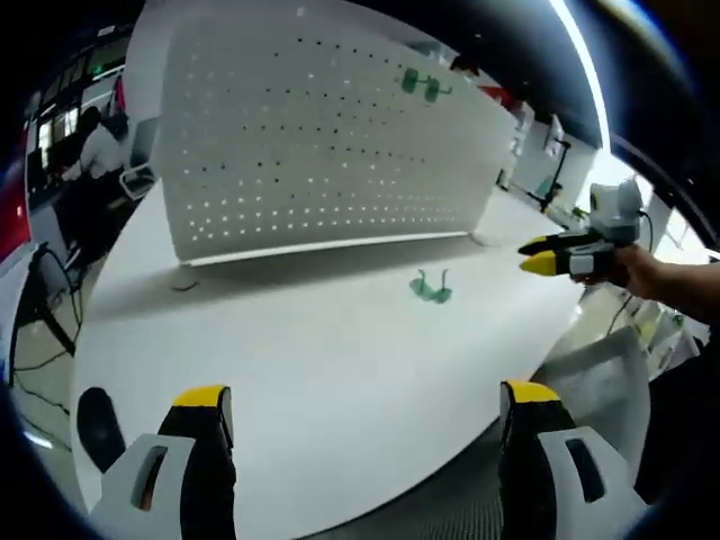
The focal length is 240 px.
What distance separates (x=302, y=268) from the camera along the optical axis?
0.369m

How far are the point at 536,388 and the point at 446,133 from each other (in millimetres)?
443

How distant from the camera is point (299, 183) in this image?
1.065 ft

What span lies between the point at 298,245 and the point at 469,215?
45.0cm

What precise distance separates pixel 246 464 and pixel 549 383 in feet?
1.394

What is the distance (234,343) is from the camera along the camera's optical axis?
23.9 centimetres

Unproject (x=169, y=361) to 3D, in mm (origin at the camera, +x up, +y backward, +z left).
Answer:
(-98, -191, 220)

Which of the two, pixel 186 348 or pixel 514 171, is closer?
pixel 186 348

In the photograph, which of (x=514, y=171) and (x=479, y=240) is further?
(x=514, y=171)

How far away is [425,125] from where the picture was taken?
1.138 feet

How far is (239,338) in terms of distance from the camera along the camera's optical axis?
24.6cm

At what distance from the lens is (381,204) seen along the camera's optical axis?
0.424 meters

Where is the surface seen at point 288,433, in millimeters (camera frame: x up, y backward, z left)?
(-148, -180, 70)

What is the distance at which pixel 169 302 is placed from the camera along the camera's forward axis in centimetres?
25.0

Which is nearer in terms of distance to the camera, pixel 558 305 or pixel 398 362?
pixel 398 362

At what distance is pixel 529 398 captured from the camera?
0.248 ft

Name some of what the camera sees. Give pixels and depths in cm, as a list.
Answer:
- hook (442, 295): 38.7 cm

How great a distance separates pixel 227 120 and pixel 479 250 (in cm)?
60.8
